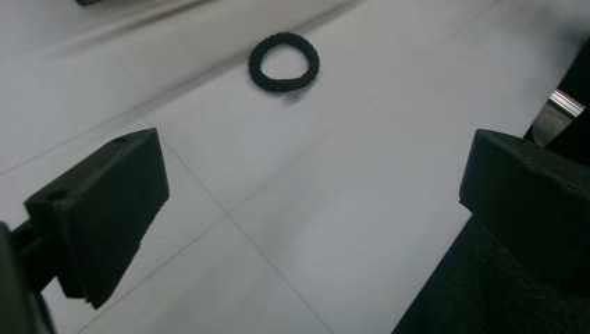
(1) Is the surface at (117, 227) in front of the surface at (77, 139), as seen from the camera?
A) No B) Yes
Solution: B) Yes
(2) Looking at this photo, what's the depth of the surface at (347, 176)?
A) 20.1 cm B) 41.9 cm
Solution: A) 20.1 cm
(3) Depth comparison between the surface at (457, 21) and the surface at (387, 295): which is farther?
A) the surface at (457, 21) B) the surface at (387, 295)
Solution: A) the surface at (457, 21)
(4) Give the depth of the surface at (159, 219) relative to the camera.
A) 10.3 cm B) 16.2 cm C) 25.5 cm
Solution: B) 16.2 cm
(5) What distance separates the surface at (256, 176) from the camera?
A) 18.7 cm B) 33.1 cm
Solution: A) 18.7 cm
